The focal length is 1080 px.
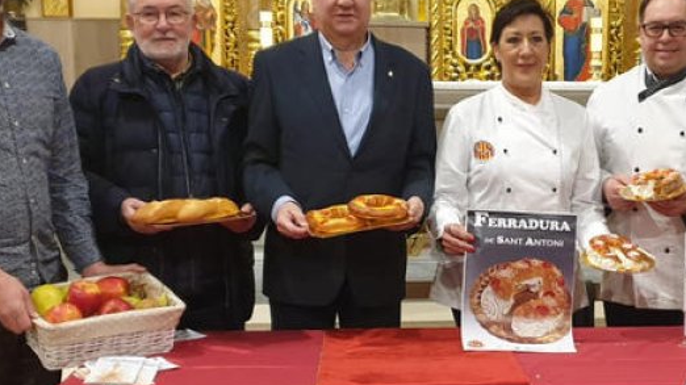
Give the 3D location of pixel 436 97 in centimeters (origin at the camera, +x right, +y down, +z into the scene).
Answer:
(53, -53, 608)

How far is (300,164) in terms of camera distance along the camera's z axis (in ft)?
10.2

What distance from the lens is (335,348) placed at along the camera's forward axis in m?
2.83

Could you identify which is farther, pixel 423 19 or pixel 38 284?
pixel 423 19

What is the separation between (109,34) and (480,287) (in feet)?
16.7

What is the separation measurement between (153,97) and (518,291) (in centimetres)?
118

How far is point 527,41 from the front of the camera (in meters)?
2.97

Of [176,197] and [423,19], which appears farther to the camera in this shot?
[423,19]

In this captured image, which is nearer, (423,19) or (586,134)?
(586,134)

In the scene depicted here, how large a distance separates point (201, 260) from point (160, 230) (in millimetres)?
229

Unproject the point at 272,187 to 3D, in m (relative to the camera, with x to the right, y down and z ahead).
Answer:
(-0.19, -0.01, 3.04)

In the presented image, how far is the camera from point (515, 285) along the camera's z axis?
9.26 ft

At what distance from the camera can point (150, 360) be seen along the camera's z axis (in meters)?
2.65

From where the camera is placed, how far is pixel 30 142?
2981 millimetres

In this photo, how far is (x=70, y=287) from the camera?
9.07ft

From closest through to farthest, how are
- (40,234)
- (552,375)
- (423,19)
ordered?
(552,375), (40,234), (423,19)

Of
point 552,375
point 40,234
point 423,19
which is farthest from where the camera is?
point 423,19

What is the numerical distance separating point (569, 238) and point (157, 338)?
1.07 meters

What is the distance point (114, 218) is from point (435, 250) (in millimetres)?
911

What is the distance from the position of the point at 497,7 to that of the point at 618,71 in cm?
96

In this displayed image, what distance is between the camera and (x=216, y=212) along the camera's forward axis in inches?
114

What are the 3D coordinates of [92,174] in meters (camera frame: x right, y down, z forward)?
(-0.71, -0.05, 3.30)

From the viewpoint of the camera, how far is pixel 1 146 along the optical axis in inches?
115
